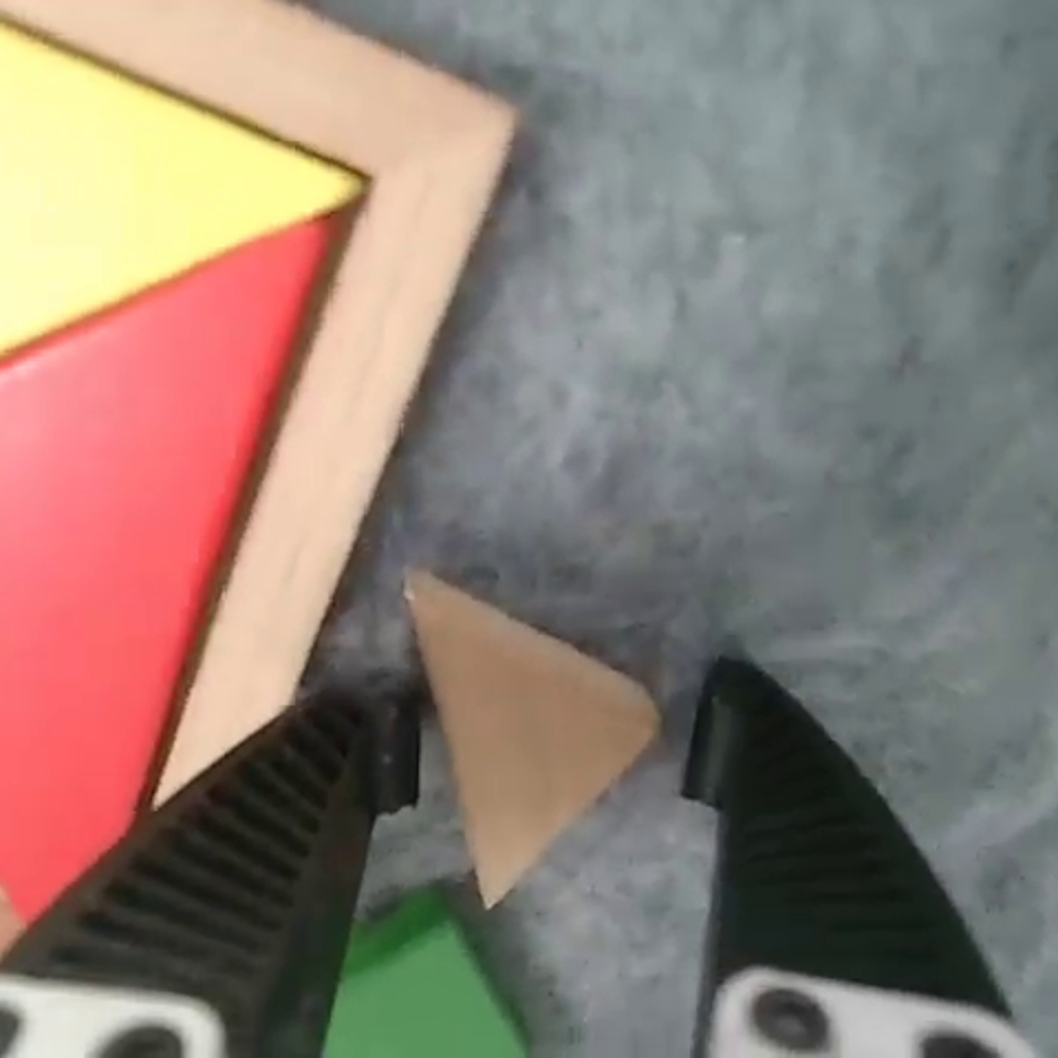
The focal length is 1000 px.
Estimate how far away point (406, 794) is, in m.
0.12
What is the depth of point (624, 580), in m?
0.11
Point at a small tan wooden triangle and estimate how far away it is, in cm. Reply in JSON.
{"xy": [547, 726], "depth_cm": 11.5}
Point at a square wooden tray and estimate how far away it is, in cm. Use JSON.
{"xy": [292, 76], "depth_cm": 8.5}
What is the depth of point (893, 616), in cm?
11.4
